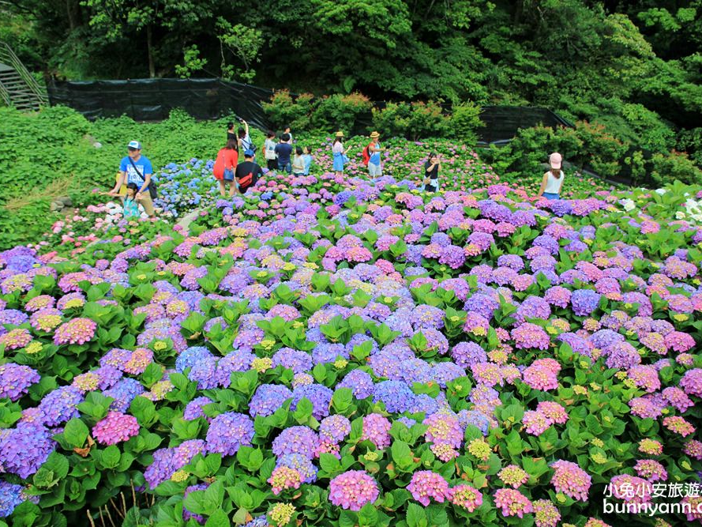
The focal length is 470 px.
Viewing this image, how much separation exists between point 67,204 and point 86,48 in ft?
39.0

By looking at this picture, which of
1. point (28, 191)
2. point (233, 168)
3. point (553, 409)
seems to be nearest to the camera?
point (553, 409)

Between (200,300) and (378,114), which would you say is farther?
(378,114)

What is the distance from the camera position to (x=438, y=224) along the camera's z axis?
442 cm

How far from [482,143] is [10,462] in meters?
15.3

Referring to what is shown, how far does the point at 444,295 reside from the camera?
11.4 feet

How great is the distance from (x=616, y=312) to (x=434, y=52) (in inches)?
681

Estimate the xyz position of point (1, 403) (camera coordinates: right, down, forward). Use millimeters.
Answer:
(-1779, 711, 2427)

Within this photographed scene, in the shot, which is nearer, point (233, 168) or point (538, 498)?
point (538, 498)

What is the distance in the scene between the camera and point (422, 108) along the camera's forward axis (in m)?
14.9

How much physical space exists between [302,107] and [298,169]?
6.61 meters

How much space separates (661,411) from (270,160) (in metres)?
9.01

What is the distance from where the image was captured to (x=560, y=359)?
3.13 metres

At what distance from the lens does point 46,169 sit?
9.88 metres

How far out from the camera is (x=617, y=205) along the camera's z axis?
5.61 meters

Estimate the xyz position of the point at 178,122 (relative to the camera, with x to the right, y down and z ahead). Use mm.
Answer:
(-5430, -4444, 14878)

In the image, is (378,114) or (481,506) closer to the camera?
(481,506)

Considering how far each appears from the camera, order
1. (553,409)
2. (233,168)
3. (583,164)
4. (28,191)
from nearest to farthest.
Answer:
1. (553,409)
2. (233,168)
3. (28,191)
4. (583,164)

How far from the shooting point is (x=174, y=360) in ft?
9.89

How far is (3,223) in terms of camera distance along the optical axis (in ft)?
25.5

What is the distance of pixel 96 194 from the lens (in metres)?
9.48

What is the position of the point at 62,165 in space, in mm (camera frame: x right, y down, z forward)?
(-6227, -2117, 10285)

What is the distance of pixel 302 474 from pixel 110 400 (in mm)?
1128
